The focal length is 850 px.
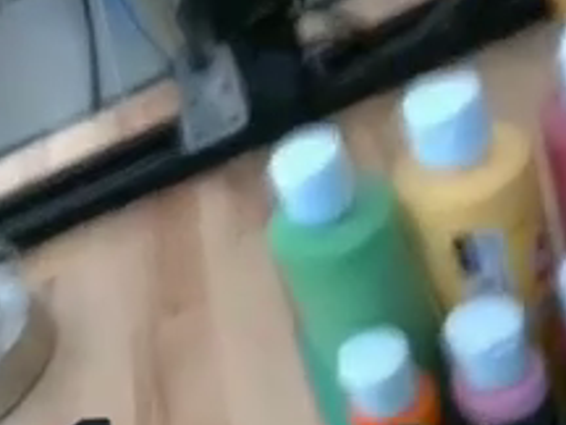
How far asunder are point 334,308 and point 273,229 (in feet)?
0.122

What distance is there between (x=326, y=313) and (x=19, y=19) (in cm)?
415.7

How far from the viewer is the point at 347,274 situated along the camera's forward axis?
0.313m

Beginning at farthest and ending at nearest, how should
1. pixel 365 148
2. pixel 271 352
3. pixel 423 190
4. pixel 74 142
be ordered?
1. pixel 74 142
2. pixel 365 148
3. pixel 271 352
4. pixel 423 190

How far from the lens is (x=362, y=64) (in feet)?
2.131

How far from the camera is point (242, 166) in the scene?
2.105 feet

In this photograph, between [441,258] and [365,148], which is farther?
[365,148]

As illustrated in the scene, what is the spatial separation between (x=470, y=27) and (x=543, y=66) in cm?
6.4

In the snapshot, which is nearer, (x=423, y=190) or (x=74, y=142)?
(x=423, y=190)

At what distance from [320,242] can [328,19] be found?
0.428 meters

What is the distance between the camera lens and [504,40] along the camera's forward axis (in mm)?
644

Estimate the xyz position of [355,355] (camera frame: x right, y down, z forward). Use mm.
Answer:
(26, 53, 313)

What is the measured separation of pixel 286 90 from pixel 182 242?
14.0 centimetres

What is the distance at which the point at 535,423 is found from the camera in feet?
1.040

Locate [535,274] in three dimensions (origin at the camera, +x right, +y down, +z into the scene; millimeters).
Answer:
(92, 24, 325)

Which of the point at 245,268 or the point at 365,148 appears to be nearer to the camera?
the point at 245,268

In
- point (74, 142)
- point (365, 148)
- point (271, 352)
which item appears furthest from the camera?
point (74, 142)

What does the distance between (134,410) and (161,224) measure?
17.6 centimetres

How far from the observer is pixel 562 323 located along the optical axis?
1.075ft

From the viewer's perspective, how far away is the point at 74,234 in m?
0.655

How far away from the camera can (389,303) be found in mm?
323

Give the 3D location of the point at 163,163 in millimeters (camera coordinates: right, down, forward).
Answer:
(-93, -36, 652)

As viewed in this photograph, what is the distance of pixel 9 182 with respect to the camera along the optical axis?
0.764 metres
